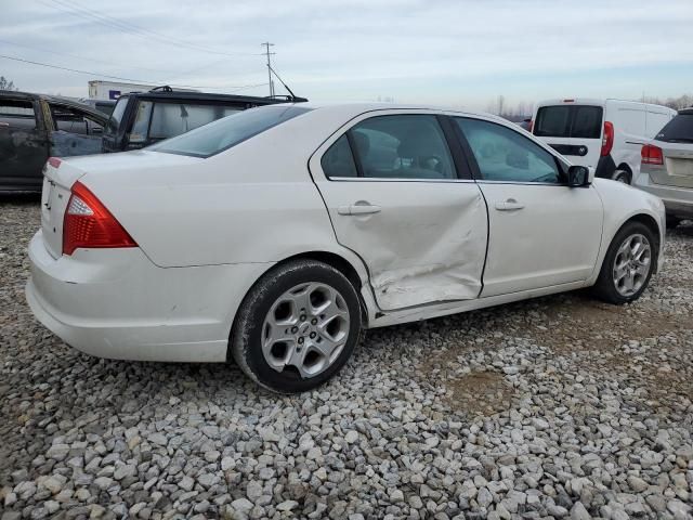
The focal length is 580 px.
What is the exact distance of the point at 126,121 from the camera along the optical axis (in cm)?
691

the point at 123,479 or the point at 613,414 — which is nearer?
the point at 123,479

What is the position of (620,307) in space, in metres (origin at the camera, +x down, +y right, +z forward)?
(0.37, 2.13, 4.48)

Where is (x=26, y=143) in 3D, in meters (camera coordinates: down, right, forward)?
(-1.69, -4.64, 8.38)

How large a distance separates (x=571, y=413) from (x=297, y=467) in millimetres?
1409

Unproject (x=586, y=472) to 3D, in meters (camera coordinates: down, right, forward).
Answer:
(0.89, 1.01, 2.43)

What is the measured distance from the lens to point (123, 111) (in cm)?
700

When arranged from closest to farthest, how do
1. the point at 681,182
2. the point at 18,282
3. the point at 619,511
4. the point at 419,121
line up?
the point at 619,511
the point at 419,121
the point at 18,282
the point at 681,182

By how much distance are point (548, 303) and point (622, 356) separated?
982 mm

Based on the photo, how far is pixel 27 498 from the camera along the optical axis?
2176 millimetres

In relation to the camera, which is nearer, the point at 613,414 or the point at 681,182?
the point at 613,414

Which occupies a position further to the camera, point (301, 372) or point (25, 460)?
point (301, 372)

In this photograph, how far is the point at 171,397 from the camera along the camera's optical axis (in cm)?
295

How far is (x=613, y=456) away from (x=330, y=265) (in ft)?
5.16

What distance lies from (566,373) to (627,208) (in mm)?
1673

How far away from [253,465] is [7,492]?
36.7 inches

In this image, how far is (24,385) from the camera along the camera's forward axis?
9.89ft

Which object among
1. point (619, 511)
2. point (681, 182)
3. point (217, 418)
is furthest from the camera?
point (681, 182)

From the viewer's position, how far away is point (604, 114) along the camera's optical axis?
9148 millimetres

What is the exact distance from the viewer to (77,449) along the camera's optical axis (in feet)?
8.14

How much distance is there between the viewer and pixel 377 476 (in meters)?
2.38

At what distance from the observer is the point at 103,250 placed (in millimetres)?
2467

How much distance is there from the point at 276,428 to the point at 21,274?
3.45 metres
